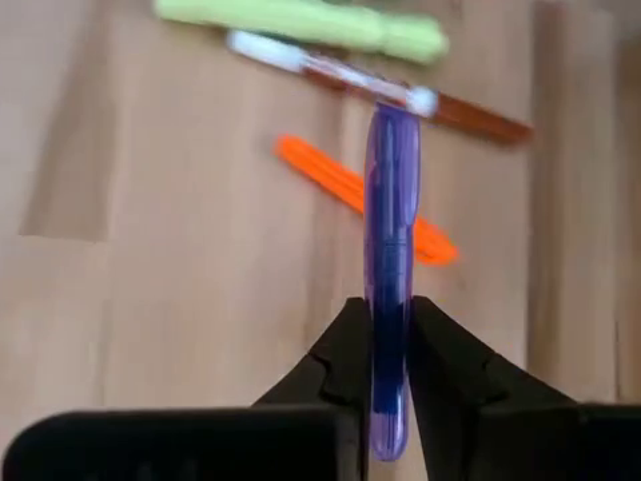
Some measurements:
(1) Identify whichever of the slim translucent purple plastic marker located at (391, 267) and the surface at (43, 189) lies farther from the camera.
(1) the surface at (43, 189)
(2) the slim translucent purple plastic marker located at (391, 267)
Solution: 1
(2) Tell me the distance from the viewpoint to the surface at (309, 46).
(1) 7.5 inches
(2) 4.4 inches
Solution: 1
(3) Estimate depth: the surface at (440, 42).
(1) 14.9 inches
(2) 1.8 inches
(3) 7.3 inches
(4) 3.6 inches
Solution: 3
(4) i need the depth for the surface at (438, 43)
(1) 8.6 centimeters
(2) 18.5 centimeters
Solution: 2
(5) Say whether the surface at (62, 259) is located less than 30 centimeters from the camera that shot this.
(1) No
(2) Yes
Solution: 2
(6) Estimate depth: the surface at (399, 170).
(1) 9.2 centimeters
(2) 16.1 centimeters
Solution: 1
